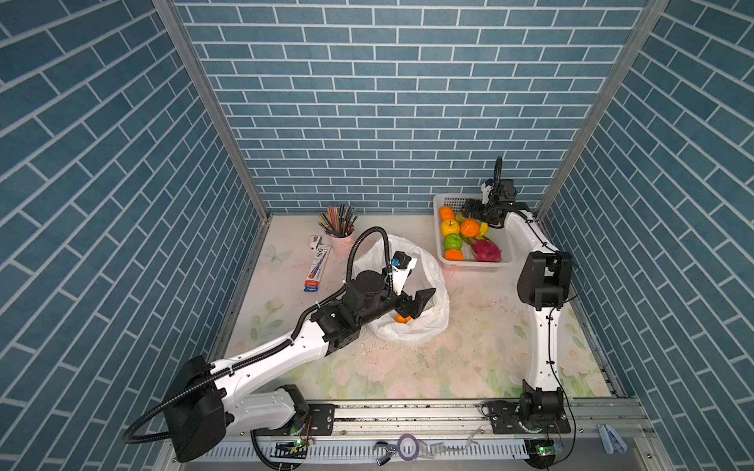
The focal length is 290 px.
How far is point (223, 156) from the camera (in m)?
0.99
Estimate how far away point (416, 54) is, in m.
0.80
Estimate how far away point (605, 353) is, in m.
0.91
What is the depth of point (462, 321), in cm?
93.2
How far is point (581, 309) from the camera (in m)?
1.01
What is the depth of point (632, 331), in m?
0.80
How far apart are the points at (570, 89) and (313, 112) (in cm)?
79.8
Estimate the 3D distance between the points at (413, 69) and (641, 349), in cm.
98.7
